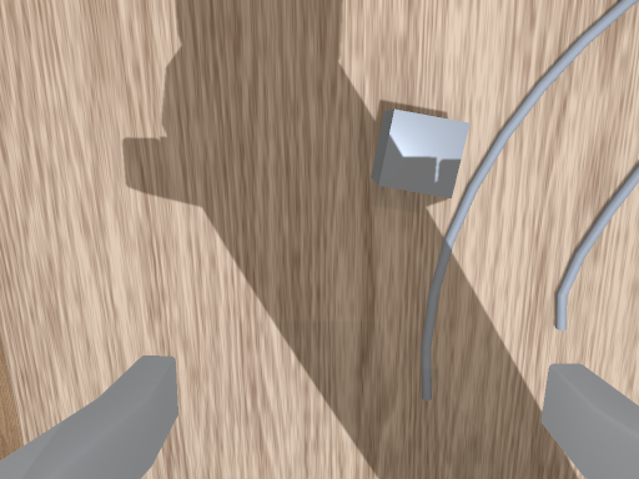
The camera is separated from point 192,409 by 10 inches.
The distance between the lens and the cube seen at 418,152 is 8 inches.
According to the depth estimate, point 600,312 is 10 inches from the camera.
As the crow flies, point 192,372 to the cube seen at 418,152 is 7 inches.
